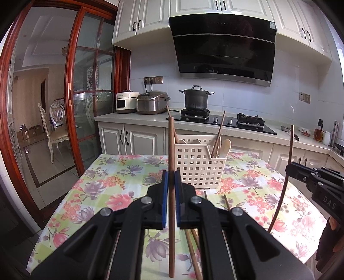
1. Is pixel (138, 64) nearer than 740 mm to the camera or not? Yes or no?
no
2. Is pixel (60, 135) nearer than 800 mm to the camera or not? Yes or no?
no
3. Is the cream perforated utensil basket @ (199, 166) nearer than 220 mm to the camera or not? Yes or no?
no
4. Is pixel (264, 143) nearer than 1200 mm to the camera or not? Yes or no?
yes
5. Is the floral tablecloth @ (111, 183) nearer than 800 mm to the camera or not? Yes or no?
yes
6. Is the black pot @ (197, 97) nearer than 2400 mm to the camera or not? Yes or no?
yes
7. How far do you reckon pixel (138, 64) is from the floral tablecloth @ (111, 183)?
about 1552 mm
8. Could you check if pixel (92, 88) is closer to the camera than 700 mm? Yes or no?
no
